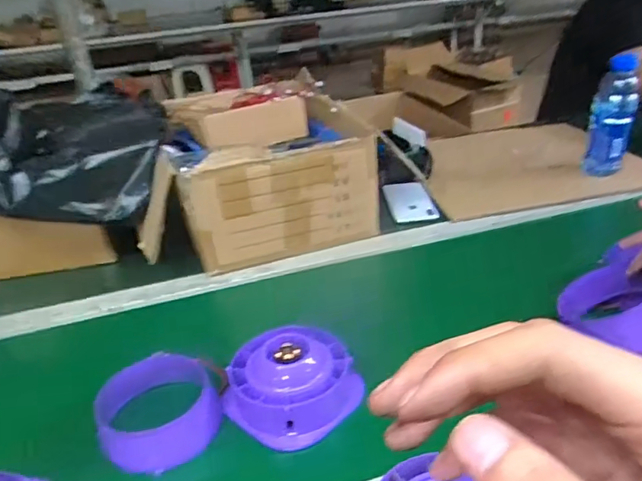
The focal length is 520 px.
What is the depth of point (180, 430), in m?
0.520
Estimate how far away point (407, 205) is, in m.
0.947
